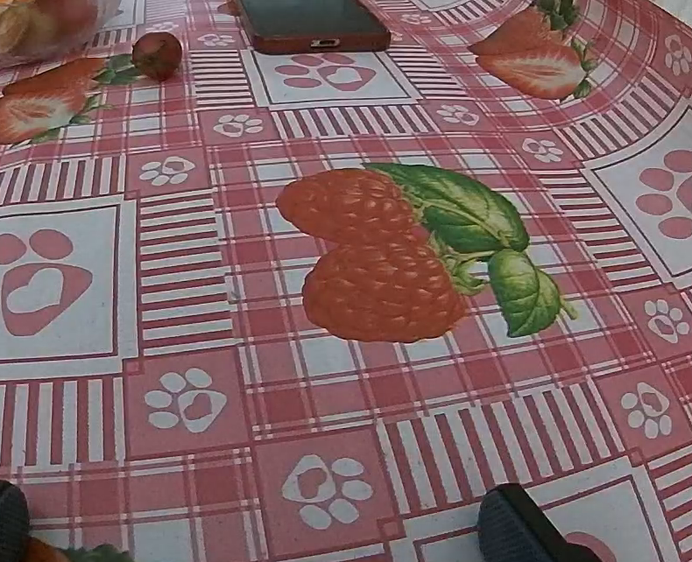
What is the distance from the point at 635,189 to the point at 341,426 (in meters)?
0.165

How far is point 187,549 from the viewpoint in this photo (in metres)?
0.100

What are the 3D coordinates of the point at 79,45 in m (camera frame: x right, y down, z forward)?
(-0.138, -0.133, 0.249)

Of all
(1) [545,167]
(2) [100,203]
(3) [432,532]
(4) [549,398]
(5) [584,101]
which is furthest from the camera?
(5) [584,101]

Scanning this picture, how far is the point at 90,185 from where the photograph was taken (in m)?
0.174

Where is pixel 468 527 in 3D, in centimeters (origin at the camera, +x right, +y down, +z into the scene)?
(3.0, 5.5, 11.2)

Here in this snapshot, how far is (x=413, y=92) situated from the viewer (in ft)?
0.800

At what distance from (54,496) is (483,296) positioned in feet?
0.422

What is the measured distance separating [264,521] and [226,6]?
1.017 ft

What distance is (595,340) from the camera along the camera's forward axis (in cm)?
15.3

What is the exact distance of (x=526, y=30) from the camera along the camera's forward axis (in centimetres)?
28.3

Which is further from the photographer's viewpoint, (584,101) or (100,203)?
(584,101)

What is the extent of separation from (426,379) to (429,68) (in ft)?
0.619

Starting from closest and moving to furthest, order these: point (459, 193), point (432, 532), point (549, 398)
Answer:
point (432, 532), point (549, 398), point (459, 193)

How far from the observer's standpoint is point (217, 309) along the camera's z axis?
14.4 cm

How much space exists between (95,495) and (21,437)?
0.025 m

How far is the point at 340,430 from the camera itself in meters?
0.124

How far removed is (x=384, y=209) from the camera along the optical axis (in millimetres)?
180

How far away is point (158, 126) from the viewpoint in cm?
20.3

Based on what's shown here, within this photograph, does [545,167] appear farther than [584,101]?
No

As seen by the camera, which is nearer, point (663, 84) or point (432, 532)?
point (432, 532)

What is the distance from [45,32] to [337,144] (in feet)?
0.549

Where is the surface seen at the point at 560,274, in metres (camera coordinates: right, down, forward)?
(0.072, -0.003, 0.170)
